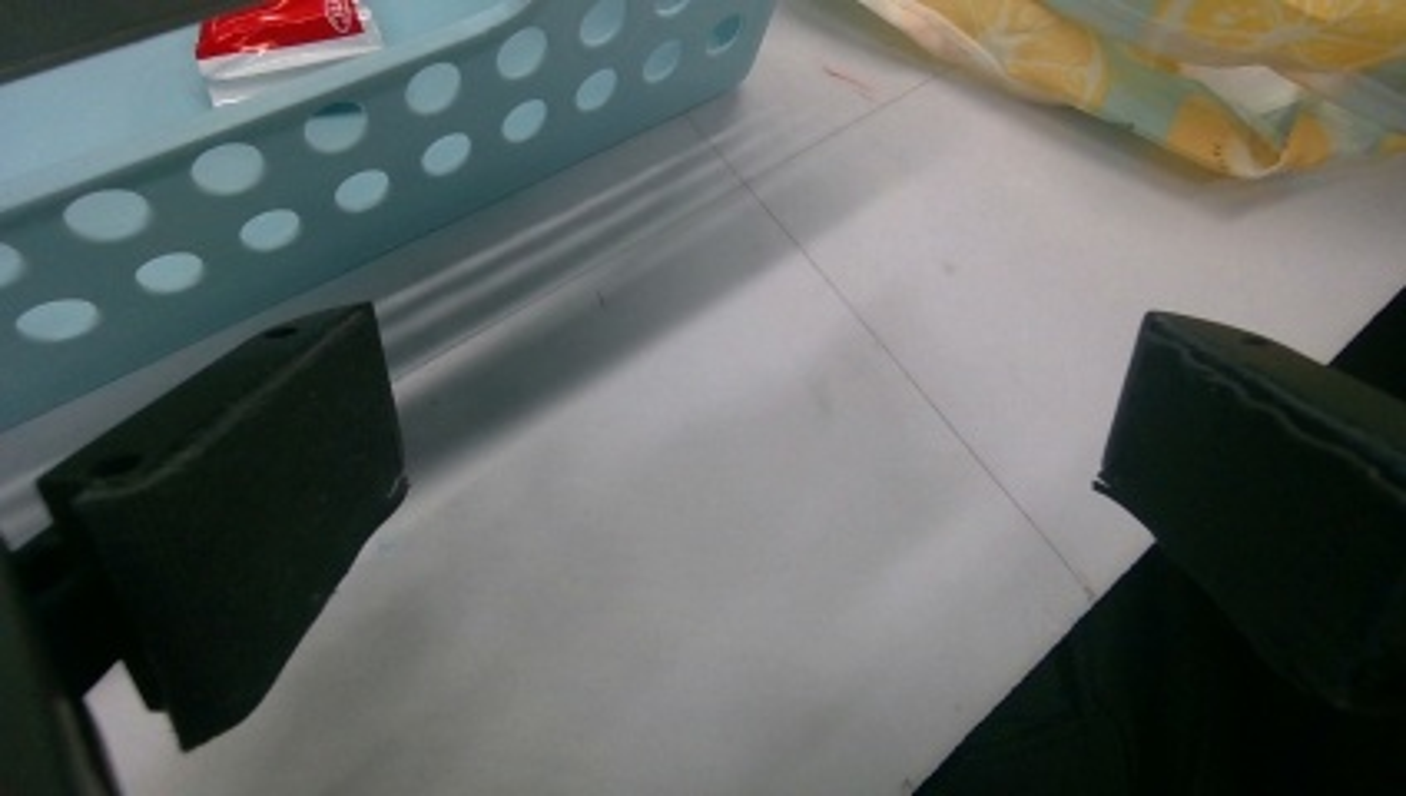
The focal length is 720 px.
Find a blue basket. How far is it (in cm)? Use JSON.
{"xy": [250, 184], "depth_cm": 9.9}
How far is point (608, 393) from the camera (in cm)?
13.4
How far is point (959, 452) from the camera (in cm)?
14.1
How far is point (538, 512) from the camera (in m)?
0.124
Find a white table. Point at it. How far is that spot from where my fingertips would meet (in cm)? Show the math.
Where the fingertips would meet: at (734, 366), depth ≈ 10.8 cm
White table: at (747, 499), depth ≈ 13.1 cm
Forward = object depth - fingertip depth = 13.1 - 10.8 = 2.3 cm
Right of the fingertips ≈ 0.3 cm
Down from the fingertips ≈ 2.3 cm
Straight-line distance = √(forward² + right² + down²) = √(2.3² + 0.3² + 2.3²) = 3.3 cm
